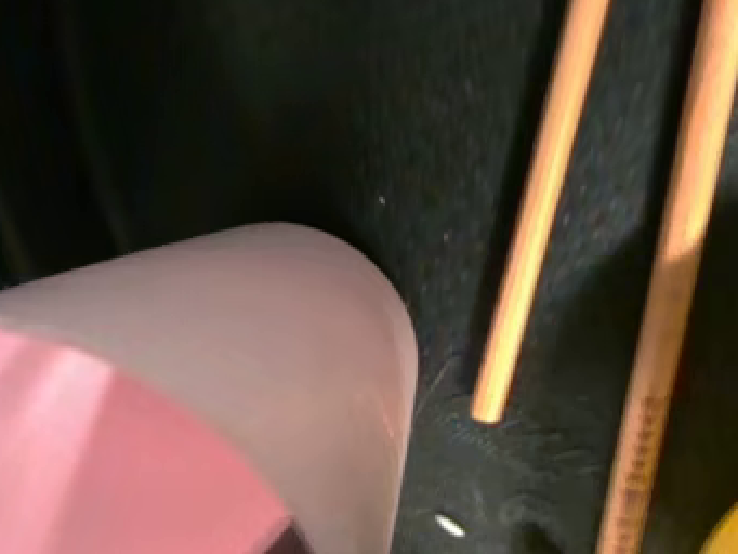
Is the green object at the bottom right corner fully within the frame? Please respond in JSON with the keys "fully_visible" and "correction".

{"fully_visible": false, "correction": "The object at the bottom right corner is yellow, not green, and only part of it is visible."}

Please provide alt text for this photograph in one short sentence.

Two slender wooden sticks lie on a dark surface near a pale, rounded object with a pink part.

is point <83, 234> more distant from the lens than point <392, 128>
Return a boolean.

true

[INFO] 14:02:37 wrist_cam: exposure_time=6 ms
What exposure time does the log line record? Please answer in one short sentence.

The recorded exposure time is 6 ms.

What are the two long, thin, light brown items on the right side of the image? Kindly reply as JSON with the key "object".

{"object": "slender wooden sticks resembling chopsticks"}

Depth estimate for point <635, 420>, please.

14.6 cm

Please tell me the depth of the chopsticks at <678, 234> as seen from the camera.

13.1 cm

